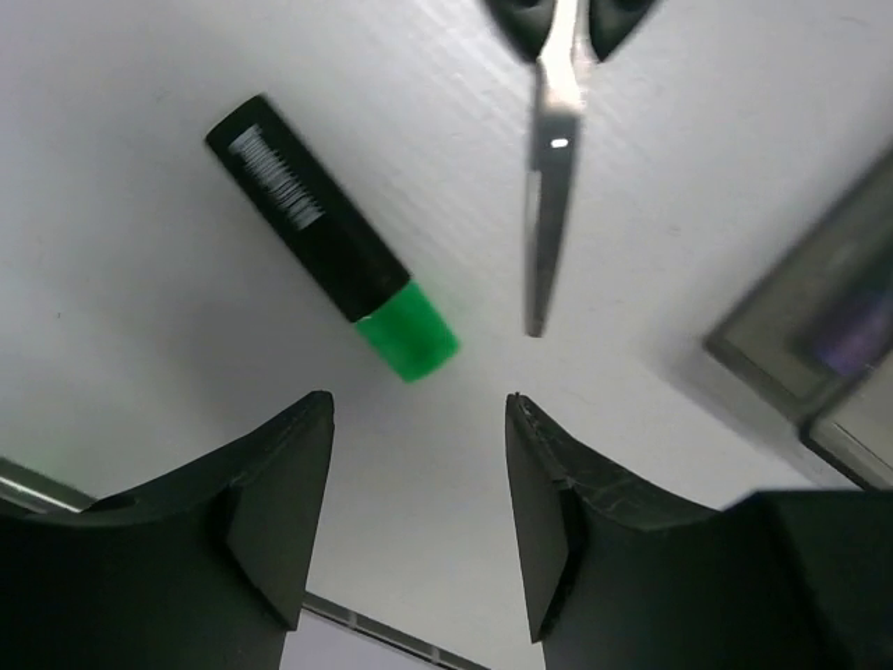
- How far back from the lens is the scissors seen at (550, 31)? [mm] Format: JSON
- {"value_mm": 163}
- Are the gripper fingertips closer than 43 millimeters to the green highlighter seen at (293, 191)? Format: JSON
- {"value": false}
- Left or right: where is the scissors seen at (550, 31) relative to the jaws? Format: JSON
- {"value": "right"}
